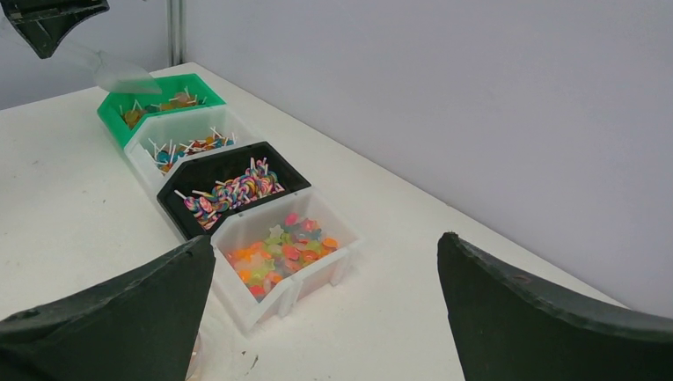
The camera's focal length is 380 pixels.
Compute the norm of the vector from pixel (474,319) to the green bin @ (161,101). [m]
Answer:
Around 0.727 m.
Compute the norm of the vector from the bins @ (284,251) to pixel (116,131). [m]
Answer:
Around 0.350 m.
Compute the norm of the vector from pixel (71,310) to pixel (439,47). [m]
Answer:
Around 0.630 m.
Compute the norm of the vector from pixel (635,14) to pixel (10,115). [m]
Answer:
Around 0.935 m.
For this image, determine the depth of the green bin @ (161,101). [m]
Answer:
Around 0.704 m.
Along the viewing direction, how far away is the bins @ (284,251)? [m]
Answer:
Around 0.523 m.
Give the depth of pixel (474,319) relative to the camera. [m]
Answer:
Around 0.112 m.
